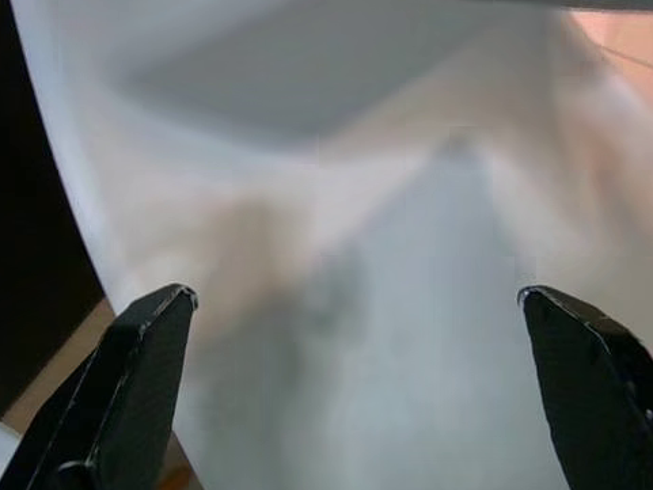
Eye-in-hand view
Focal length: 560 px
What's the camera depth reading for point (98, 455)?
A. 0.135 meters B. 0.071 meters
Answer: B
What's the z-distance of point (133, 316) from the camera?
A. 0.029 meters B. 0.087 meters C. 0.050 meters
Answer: B
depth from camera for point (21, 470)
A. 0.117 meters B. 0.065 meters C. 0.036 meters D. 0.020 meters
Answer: B
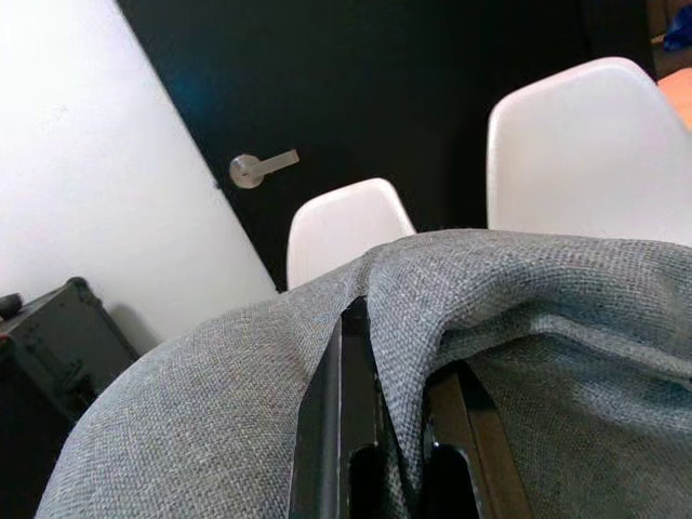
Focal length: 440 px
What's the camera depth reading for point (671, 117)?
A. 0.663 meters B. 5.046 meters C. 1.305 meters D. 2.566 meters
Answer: A
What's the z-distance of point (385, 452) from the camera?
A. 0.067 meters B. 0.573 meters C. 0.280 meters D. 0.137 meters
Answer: A
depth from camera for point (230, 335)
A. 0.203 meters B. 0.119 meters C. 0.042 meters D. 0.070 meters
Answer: B
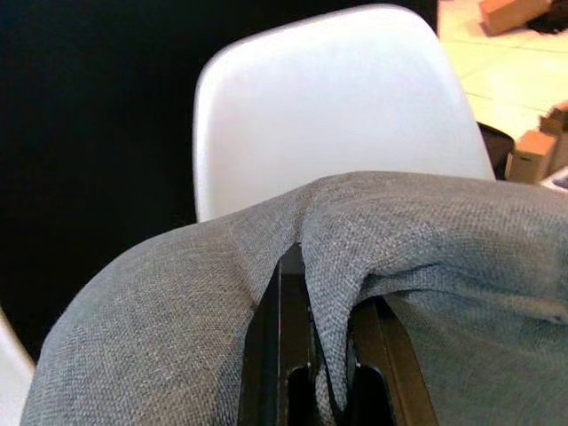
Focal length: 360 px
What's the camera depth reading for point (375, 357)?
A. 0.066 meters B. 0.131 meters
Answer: A
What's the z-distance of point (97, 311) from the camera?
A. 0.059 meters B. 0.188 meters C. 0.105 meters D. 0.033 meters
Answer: C
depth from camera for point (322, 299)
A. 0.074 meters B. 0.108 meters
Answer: A
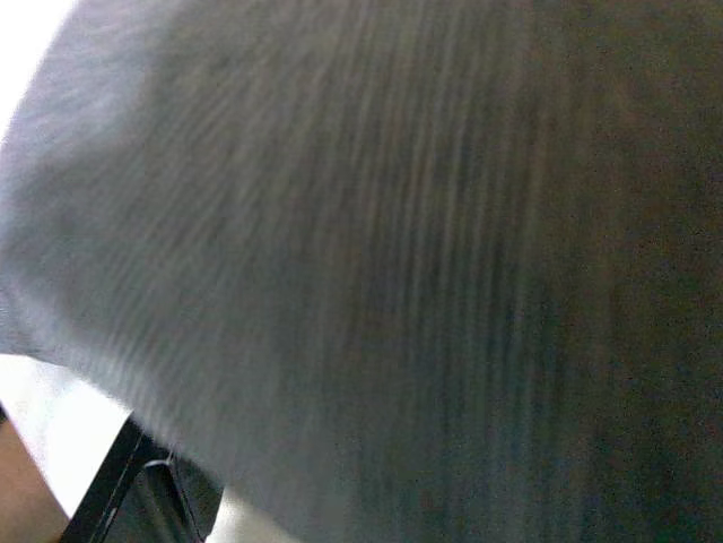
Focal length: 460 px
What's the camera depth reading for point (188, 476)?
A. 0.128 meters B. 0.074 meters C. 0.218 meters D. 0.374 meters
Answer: B
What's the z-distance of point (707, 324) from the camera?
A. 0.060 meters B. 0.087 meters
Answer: A
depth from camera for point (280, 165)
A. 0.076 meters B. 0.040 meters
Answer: A
